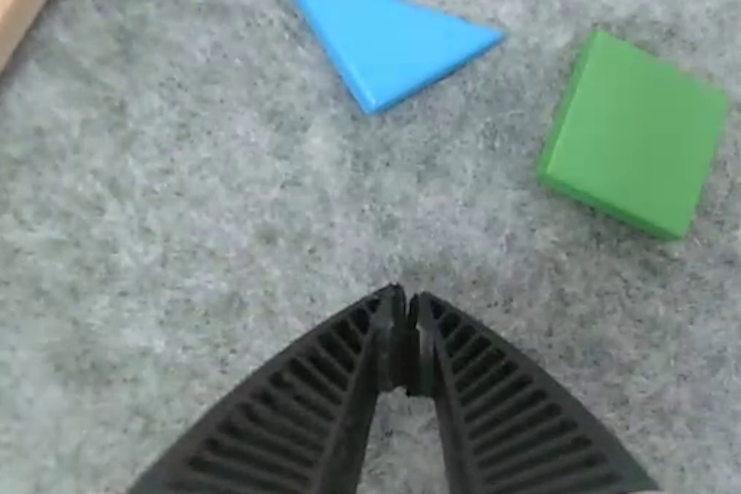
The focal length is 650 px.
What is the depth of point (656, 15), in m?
0.158
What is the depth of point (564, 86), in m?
0.151
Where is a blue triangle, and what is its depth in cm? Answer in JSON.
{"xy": [387, 45], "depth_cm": 13.6}
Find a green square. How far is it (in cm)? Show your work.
Position in the image: (635, 132)
Opposite edges: (560, 106), (709, 164)
Size in the image = √((709 - 560)² + (164 - 106)²) = 160 px
True size ≈ 3.6 cm
Distance from the camera = focal length × true size / size in the image = 650 × 3.6 / 160 = 14.6 cm
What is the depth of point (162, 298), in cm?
12.9
